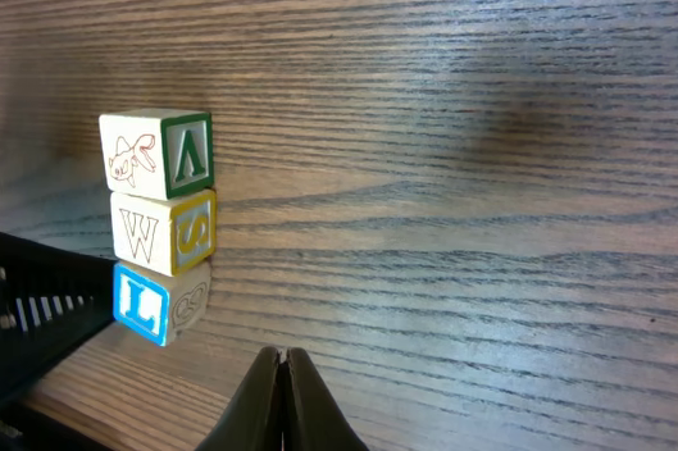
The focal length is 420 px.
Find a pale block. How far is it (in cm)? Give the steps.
Position in the image: (158, 144)
Opposite edges: (103, 157), (212, 151)
Size in the image = √((212 − 103)² + (157 − 151)²) = 109 px
Physical size ≈ 4.1 cm
Distance = focal length × physical size ÷ size in the image = 420 × 4.1 ÷ 109 = 15.8 cm
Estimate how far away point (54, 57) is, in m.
0.200
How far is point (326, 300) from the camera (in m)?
0.169
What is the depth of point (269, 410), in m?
0.067
